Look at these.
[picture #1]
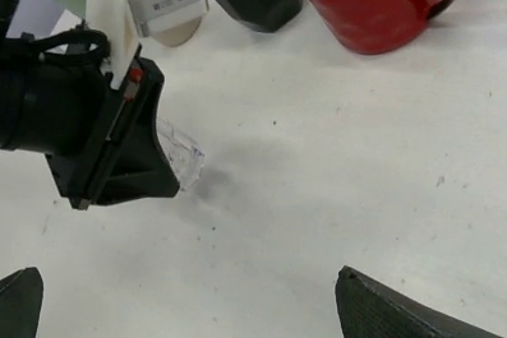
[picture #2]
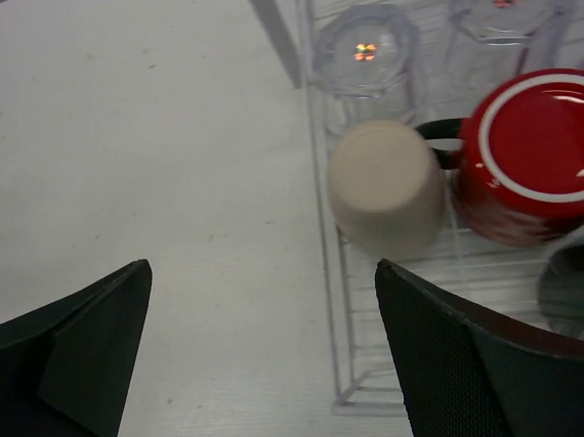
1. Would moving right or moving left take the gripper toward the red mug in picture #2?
right
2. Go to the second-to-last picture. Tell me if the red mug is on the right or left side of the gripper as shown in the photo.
right
